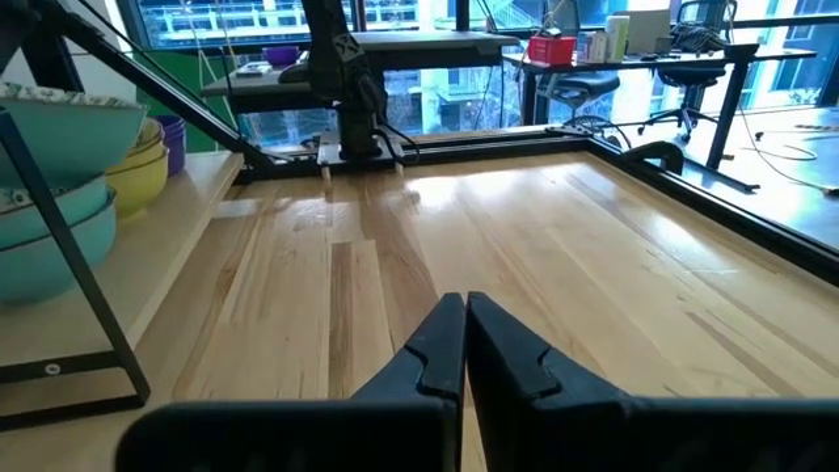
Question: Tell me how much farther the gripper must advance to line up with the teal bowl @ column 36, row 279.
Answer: Estimated 13.6 centimetres.

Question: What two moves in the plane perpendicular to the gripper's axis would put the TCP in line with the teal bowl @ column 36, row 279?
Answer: It's 24.9 centimetres left and 5.8 centimetres down.

